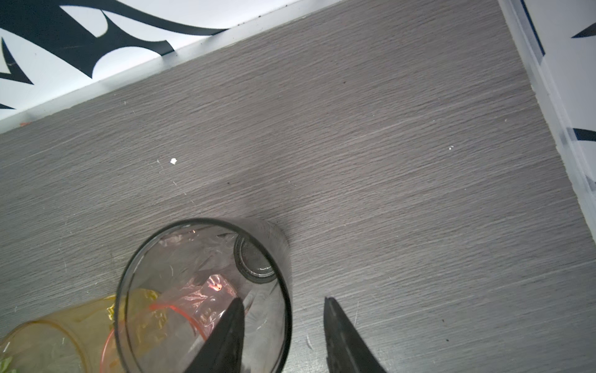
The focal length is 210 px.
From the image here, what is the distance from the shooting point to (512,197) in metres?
0.210

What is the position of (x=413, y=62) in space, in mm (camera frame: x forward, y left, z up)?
(231, -142, 130)

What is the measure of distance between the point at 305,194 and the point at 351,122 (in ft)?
0.297

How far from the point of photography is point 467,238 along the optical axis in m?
0.211

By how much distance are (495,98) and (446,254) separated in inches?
6.39

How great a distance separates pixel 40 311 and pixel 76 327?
0.180 m

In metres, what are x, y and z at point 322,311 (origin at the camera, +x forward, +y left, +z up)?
(0.220, -0.039, -0.122)

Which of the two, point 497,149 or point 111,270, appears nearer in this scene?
point 497,149

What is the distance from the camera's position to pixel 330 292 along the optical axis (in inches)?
8.68

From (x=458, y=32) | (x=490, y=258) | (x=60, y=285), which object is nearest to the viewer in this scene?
(x=490, y=258)

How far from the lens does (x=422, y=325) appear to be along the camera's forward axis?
0.687 ft

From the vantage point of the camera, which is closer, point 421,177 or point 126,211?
point 421,177

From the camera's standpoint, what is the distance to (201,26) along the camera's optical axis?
26.3cm

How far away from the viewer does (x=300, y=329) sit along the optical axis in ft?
0.724

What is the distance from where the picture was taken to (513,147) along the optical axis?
0.701ft

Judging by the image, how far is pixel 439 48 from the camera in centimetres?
22.9

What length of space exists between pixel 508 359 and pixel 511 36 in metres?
0.307

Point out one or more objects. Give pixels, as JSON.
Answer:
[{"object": "tall smoky grey glass", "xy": [199, 291]}]
